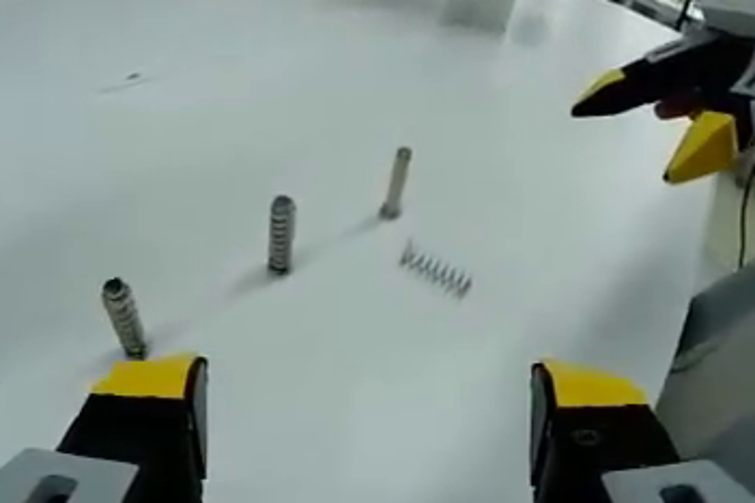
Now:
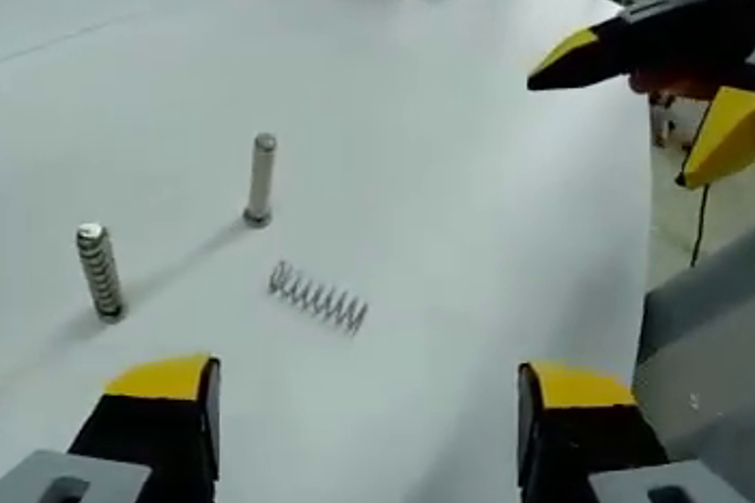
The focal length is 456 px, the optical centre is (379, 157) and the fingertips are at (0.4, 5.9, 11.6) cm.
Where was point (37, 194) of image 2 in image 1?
[187, 190]
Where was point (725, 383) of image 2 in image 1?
out of view
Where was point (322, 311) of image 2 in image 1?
[439, 281]
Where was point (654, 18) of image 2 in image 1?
[672, 58]
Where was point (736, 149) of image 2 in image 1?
[708, 158]
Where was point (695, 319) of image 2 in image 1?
[729, 317]
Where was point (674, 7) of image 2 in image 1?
[687, 48]
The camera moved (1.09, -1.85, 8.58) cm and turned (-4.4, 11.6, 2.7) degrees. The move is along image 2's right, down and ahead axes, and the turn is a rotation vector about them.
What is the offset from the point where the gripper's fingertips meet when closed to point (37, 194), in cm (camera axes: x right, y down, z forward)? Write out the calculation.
Match in image 1: (187, 190)
Lens distortion: too large to triangulate
Depth by eye ≈ 22.4 cm
Right of the camera ≈ -21.2 cm
Down from the camera ≈ 2.3 cm
From the fingertips = (right, down, depth) − fingertips = (-21.2, 2.3, 22.4) − (0.4, 5.9, 11.6) = (-21.6, -3.6, 10.8) cm
Between the fingers? no
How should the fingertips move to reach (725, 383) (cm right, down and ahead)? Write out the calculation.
Match in image 1: out of view, so can't triangulate
Depth by eye ≈ 20.4 cm
Right of the camera ≈ 22.5 cm
Down from the camera ≈ 14.7 cm
From the fingertips = (right, down, depth) − fingertips = (22.5, 14.7, 20.4) − (0.4, 5.9, 11.6) = (22.1, 8.8, 8.8) cm
Between the fingers? no
